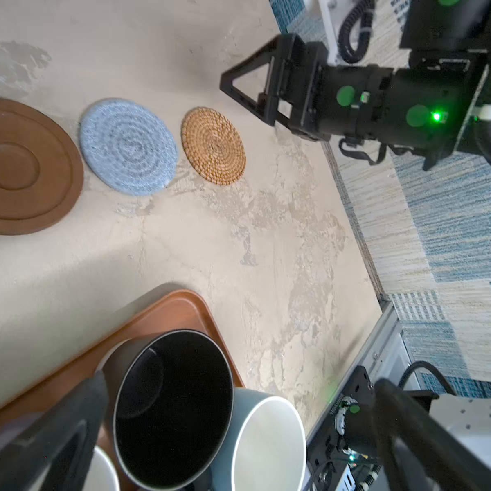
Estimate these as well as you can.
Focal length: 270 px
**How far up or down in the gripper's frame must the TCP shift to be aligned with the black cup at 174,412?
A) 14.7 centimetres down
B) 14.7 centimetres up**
A

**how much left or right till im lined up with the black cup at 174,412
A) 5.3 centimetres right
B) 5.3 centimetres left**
B

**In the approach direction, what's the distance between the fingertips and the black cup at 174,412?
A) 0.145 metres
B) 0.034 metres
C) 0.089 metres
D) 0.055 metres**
C

